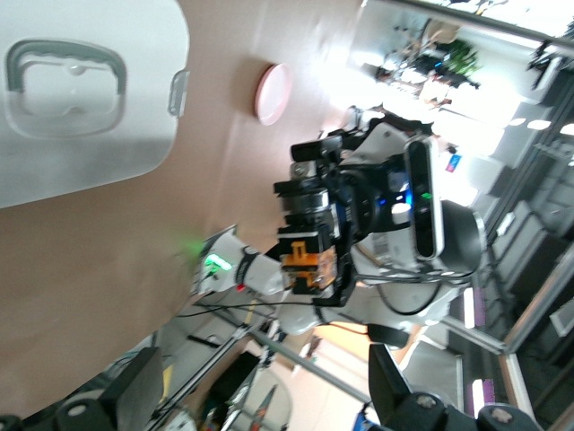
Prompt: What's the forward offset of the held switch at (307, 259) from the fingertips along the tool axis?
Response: 0.076 m.

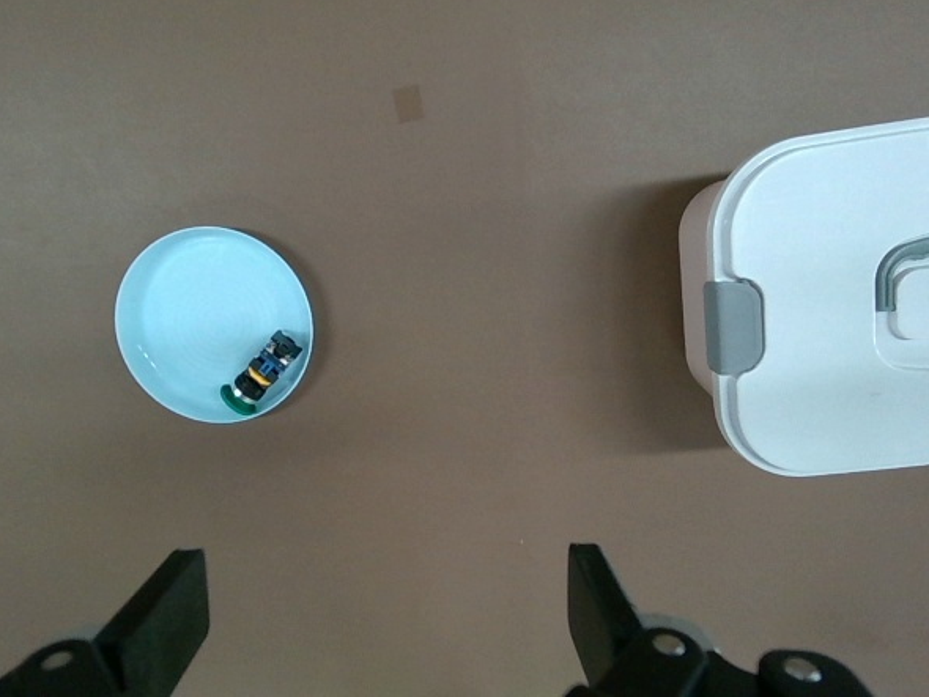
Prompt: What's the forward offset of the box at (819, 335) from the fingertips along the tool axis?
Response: 0.252 m.

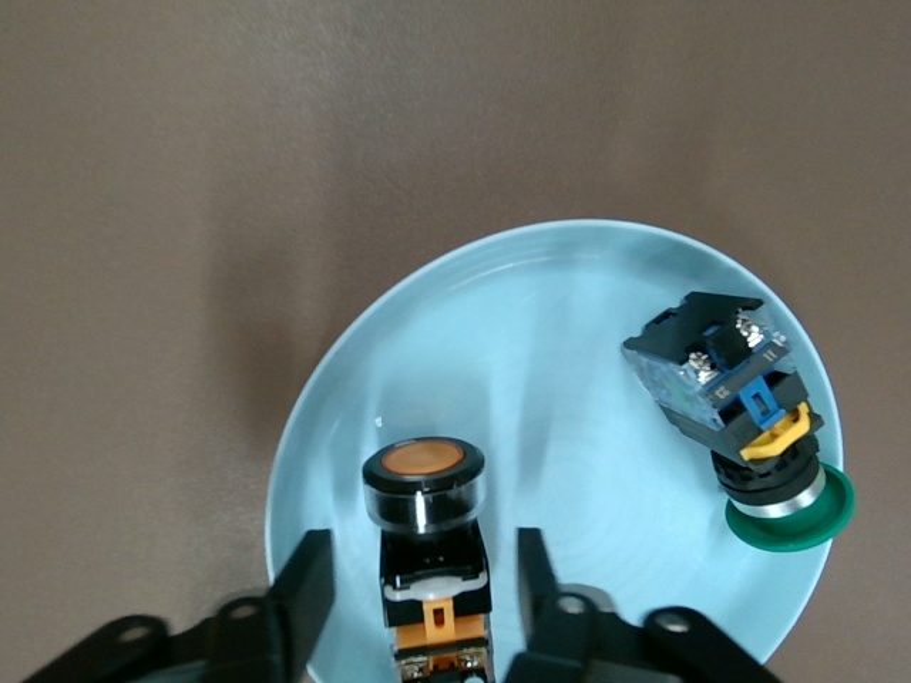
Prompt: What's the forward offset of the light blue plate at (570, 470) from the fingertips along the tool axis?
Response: 0.020 m.

